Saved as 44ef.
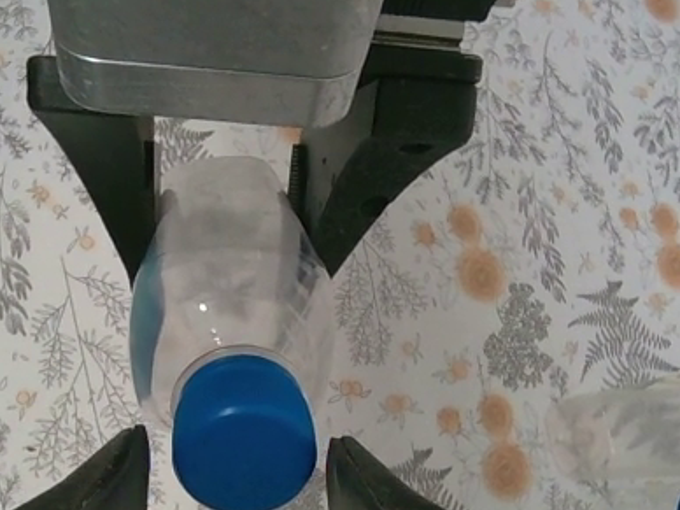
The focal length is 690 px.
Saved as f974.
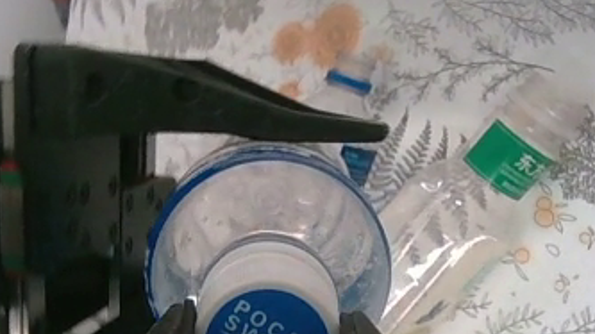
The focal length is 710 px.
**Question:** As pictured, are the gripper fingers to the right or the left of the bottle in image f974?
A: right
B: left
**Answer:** B

